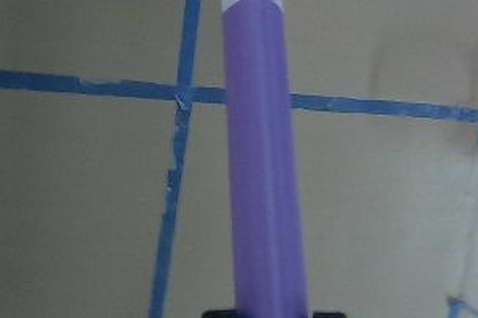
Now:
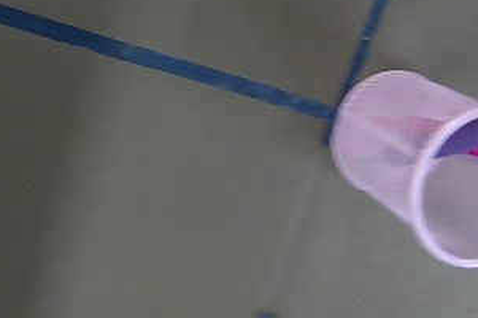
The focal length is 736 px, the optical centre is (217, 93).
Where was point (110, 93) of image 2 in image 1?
[323, 141]
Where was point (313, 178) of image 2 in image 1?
[477, 173]
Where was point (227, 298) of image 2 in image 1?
[431, 291]
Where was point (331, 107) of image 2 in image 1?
out of view
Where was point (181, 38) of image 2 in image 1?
[367, 82]
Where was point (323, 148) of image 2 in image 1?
out of view
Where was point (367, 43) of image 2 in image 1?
out of view
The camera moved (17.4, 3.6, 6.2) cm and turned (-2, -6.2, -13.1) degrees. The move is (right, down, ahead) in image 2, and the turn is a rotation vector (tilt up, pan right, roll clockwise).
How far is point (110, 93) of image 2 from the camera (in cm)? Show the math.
In image 1: (323, 141)
Lens distortion: small
Corrected for the turn = (323, 141) rotated by (2, 6.2, 13.1) degrees = (394, 149)
Shift in x = 394 − 110 = 284 px
Pixels from centre = 394 − 217 = 177 px
Depth = (focal length × move right − pixels from centre × move ahead) ÷ shift = (736 × 17.4 − 177 × 6.2) ÷ 284 = (12806.4 − 1097.4) ÷ 284 = 11709 ÷ 284 = 41.2 cm
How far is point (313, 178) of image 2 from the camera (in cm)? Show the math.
In image 1: (477, 173)
Lens distortion: small
Corrected for the turn = (477, 173) rotated by (2, 6.2, 13.1) degrees = (545, 219)
Shift in x = 545 − 313 = 232 px
Pixels from centre = 545 − 217 = 328 px
Depth = (focal length × move right − pixels from centre × move ahead) ÷ shift = (736 × 17.4 − 328 × 6.2) ÷ 232 = (12806.4 − 2033.6) ÷ 232 = 10772.8 ÷ 232 = 46.4 cm
